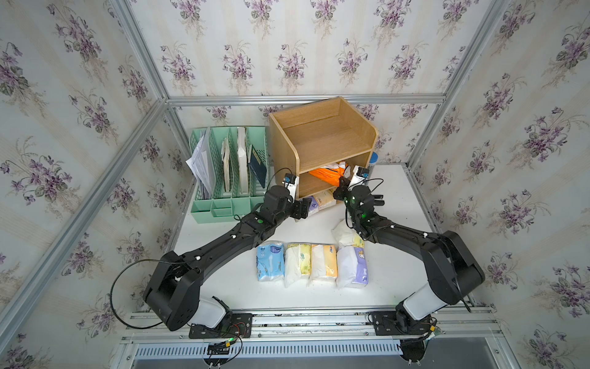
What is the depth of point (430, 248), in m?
0.473
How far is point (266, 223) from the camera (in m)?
0.623
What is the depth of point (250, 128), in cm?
101.1
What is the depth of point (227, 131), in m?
0.991
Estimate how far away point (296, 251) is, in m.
0.863
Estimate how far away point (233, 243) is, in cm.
52.3
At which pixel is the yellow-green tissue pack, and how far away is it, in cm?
(296, 255), 84.7 cm
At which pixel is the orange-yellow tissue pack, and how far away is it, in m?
(323, 258), 0.841 m
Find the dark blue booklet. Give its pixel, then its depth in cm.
(257, 169), 104.1 cm
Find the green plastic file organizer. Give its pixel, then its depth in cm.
(226, 163), 97.2 cm
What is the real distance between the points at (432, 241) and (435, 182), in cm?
70.5
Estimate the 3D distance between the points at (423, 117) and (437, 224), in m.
0.507
